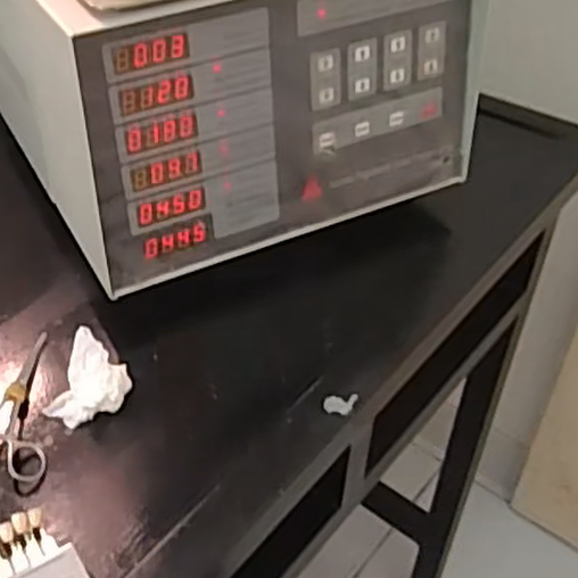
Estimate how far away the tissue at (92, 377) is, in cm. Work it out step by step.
Endpoints: (88, 327), (49, 417)
Real size ≈ 6.5 cm
Size in the image = √((88 - 49)² + (417 - 327)²) = 98 px
Focal length ≈ 780 px
Distance from the camera = focal length × real size / size in the image = 780 × 6.5 / 98 = 51.7 cm
